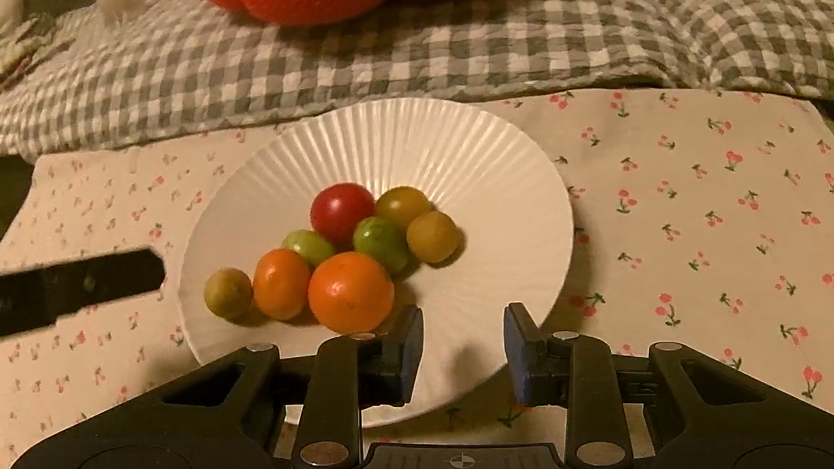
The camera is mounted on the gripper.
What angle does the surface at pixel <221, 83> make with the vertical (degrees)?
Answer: ~54°
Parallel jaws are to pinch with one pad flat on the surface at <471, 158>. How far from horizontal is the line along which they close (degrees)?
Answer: ~59°
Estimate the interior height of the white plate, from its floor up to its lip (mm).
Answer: ~35 millimeters
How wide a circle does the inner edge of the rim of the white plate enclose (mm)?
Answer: ~198 millimeters
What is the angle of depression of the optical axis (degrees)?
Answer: ~50°
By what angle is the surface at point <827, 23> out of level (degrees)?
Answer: ~13°
